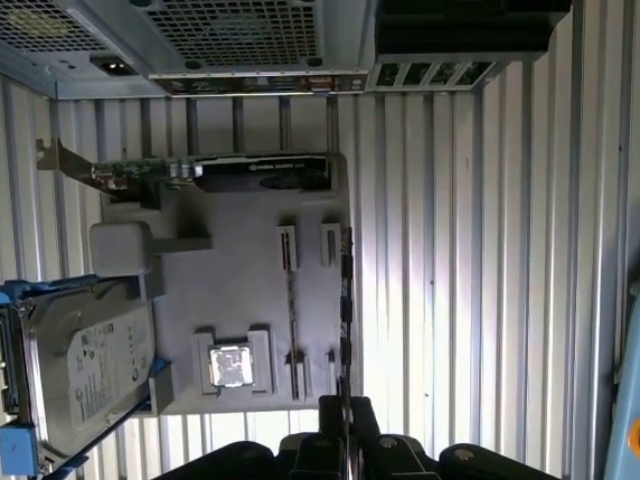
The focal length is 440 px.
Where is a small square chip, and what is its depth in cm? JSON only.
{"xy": [232, 365], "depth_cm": 36.6}
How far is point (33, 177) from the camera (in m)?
0.37
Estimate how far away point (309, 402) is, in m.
0.38
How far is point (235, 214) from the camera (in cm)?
36.5
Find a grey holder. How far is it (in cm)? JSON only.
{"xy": [225, 281], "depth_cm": 37.0}
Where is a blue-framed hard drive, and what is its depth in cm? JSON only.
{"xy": [80, 370], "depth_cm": 26.9}
